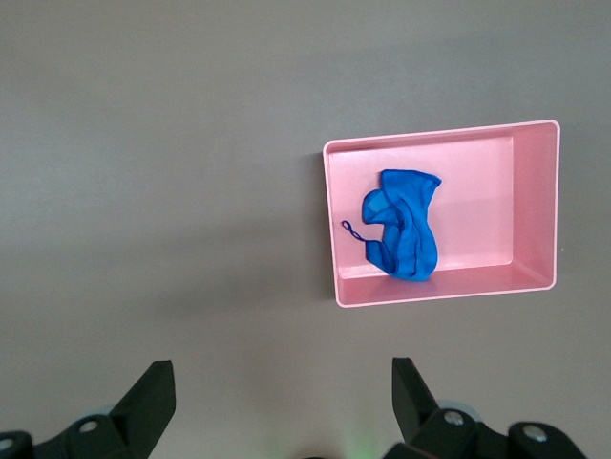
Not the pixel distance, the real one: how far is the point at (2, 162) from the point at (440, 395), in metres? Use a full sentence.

The distance of the point at (2, 162) from the point at (440, 395) is about 0.864 metres.

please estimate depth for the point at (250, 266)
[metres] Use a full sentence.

Seen from the camera, the point at (250, 266) lies at a depth of 0.636 metres.

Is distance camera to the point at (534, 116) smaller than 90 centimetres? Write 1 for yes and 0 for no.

1

